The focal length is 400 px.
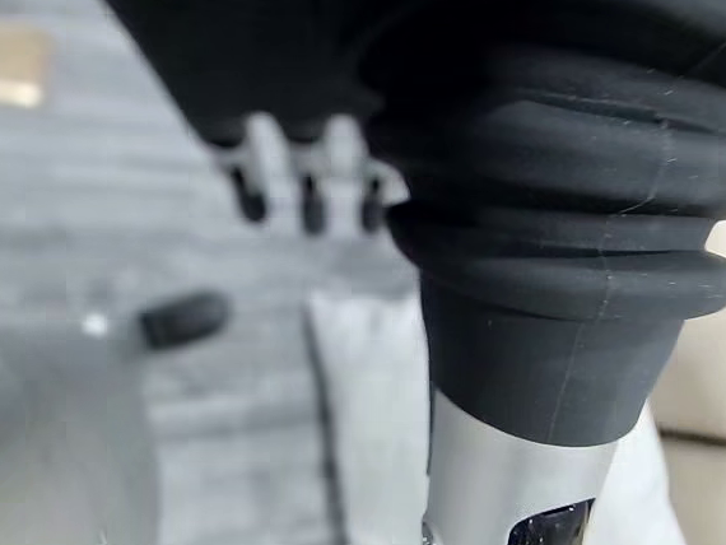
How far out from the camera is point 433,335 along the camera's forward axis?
9.4 cm

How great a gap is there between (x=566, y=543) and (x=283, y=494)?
1.658 feet

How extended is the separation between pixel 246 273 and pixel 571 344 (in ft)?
1.830

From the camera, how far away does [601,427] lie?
0.084m

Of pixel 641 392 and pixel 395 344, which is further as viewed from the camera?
pixel 395 344

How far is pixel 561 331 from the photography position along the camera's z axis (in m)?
0.075

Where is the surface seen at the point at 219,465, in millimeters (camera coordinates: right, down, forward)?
(-186, 250, 500)

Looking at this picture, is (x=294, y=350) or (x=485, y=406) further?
(x=294, y=350)

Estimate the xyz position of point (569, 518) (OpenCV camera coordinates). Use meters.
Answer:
(0.049, 0.058, 0.091)

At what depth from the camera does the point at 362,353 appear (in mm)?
515

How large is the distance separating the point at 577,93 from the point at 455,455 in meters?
0.080

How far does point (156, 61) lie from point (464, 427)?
109 mm

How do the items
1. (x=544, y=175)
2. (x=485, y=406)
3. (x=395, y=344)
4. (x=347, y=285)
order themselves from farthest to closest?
1. (x=347, y=285)
2. (x=395, y=344)
3. (x=485, y=406)
4. (x=544, y=175)

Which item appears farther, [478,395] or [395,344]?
[395,344]

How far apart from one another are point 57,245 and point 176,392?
0.835 feet

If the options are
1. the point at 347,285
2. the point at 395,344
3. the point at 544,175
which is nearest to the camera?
the point at 544,175

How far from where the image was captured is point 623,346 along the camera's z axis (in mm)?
77

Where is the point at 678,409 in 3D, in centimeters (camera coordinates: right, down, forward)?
(30.8, 13.4, 38.4)

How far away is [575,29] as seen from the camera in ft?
0.194

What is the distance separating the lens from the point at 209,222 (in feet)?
1.971

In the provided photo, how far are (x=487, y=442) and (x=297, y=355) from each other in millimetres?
495

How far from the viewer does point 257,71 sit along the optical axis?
0.301 ft

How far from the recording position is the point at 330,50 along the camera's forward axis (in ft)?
0.249
